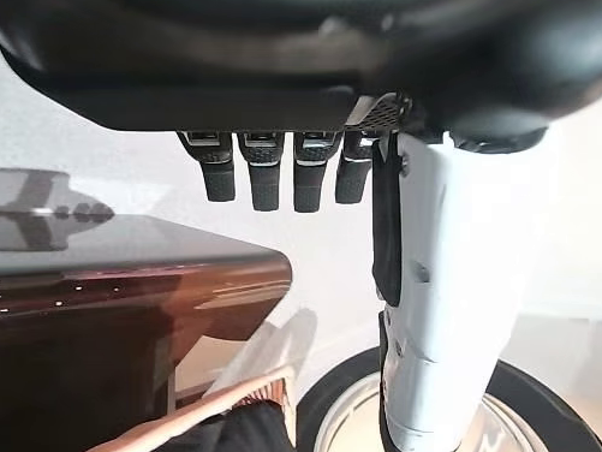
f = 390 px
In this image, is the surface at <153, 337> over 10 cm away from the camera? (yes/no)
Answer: yes
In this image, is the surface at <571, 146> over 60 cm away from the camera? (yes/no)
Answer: yes
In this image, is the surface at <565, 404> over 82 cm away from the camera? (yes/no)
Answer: no
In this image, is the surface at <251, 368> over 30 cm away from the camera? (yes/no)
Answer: yes
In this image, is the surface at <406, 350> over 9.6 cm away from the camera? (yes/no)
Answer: no
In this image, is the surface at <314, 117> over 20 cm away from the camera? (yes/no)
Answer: no
